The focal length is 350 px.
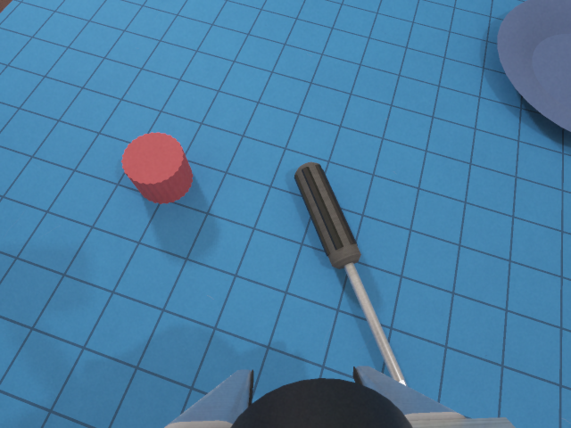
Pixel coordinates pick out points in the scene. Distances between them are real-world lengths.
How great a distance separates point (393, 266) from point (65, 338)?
216 mm

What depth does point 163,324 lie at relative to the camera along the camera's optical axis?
0.22 metres

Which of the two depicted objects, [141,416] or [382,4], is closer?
[141,416]

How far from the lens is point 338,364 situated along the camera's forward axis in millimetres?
214

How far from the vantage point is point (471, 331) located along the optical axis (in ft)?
0.74

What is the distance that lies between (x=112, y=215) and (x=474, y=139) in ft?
0.94

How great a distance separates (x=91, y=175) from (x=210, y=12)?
19.3 centimetres

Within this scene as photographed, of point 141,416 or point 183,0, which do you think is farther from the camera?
point 183,0

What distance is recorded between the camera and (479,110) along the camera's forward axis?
29.6 cm

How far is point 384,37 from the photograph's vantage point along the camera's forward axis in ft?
1.07

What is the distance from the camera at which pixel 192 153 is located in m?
0.27

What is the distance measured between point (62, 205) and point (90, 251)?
1.70 inches

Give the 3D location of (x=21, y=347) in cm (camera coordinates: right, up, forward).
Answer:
(-16.0, -8.1, 21.1)

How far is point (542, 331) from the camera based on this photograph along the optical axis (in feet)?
0.74

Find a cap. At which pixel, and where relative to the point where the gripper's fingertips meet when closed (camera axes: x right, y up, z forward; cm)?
[158,168], offset (-9.1, 9.8, 8.0)

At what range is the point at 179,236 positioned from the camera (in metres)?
0.24

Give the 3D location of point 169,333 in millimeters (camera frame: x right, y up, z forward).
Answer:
(-73, -75, 218)

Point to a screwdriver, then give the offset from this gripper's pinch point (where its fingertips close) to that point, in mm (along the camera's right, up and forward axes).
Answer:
(341,248), offset (28, 46, 74)

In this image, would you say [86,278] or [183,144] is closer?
[86,278]
